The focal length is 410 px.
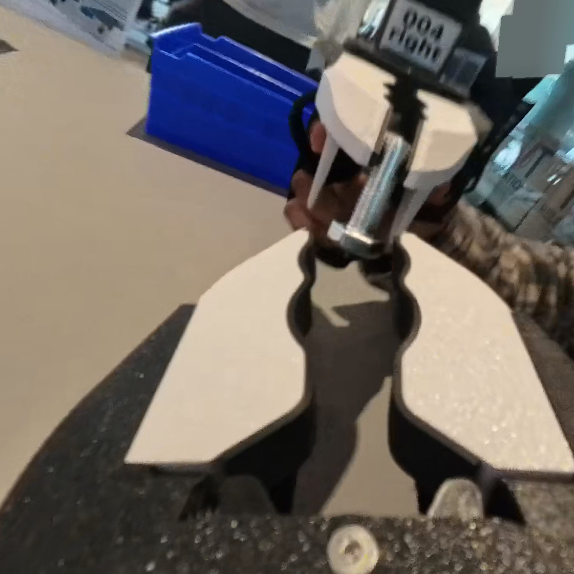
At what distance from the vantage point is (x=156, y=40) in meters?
0.44

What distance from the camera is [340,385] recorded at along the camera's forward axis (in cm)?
28.8

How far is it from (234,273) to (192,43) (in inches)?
23.25

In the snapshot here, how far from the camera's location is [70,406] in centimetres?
22.0

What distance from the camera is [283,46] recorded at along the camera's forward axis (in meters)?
0.84

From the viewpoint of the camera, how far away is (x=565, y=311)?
1.072ft

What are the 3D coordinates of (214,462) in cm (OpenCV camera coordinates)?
(-1.0, 2.6, 6.7)

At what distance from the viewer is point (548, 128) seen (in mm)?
3027

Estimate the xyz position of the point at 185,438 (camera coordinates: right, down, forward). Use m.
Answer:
(-0.015, 0.024, 0.071)

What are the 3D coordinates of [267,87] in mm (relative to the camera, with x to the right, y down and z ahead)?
(-23, -299, 612)

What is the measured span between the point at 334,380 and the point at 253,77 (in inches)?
19.59

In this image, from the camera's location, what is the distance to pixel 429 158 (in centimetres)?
12.4

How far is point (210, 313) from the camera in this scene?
0.314ft

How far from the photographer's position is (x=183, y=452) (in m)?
0.07
